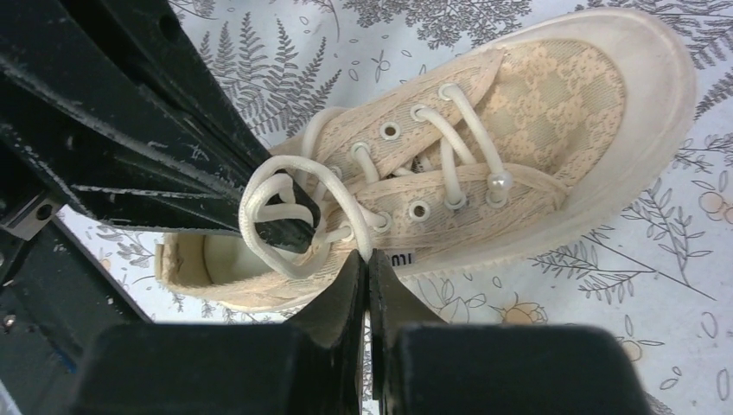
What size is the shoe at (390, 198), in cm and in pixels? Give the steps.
Physical span: about 22.1 cm
Edges: (171, 289), (694, 74)
Span in pixels = sqrt((694 - 171)^2 + (289 - 74)^2) = 565 px
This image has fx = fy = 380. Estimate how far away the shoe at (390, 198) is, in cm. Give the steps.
Depth = focal length * physical span / span in pixels = 380 * 22.1 / 565 = 14.9 cm
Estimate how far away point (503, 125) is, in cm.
17.1
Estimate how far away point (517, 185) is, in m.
0.148
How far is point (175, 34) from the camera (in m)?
0.110
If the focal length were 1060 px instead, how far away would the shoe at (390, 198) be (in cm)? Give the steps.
Depth = focal length * physical span / span in pixels = 1060 * 22.1 / 565 = 41.5 cm
